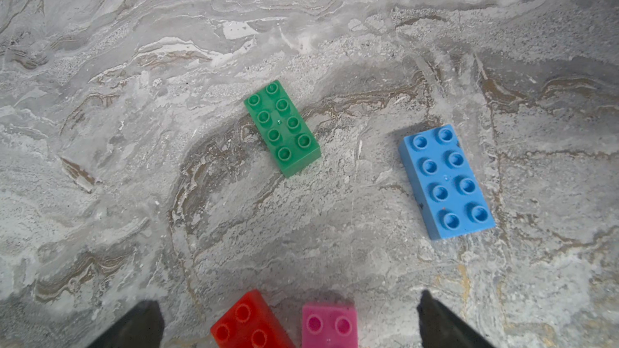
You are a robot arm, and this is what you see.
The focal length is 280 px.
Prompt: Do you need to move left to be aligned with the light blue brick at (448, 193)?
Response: No

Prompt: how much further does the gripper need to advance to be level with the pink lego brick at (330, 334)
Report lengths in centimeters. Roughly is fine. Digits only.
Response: 4

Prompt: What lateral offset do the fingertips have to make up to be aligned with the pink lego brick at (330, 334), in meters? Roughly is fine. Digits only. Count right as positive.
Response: 0.02

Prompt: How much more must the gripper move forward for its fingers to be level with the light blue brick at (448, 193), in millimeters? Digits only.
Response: 78

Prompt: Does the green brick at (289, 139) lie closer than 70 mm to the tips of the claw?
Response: No

